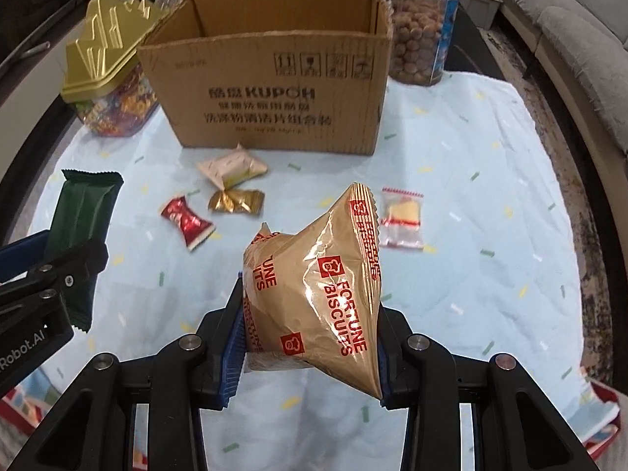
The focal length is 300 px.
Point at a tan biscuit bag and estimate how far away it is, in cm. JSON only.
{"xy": [311, 285], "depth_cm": 7.8}
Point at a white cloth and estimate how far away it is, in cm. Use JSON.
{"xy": [491, 282], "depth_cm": 24.3}
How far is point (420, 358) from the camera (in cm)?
6.5
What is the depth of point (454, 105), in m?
0.37
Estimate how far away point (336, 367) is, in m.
0.07
